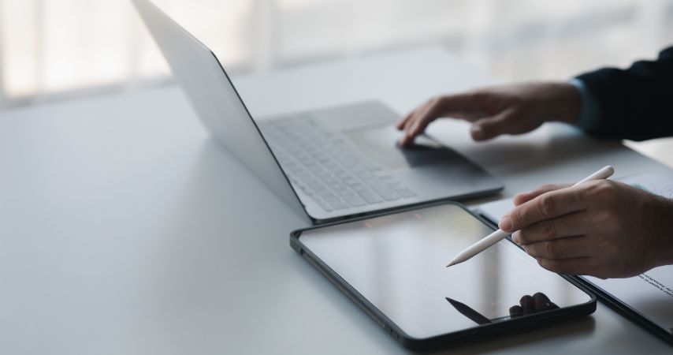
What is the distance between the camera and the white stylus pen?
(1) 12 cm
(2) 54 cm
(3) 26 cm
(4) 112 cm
(4)
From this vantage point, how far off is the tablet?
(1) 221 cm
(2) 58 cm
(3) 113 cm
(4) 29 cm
(3)
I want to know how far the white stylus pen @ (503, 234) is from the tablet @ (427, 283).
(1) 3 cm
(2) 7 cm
(2)
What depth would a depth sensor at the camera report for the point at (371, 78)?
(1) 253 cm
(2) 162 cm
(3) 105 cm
(2)
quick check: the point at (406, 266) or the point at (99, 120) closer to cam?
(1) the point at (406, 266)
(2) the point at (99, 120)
(1)
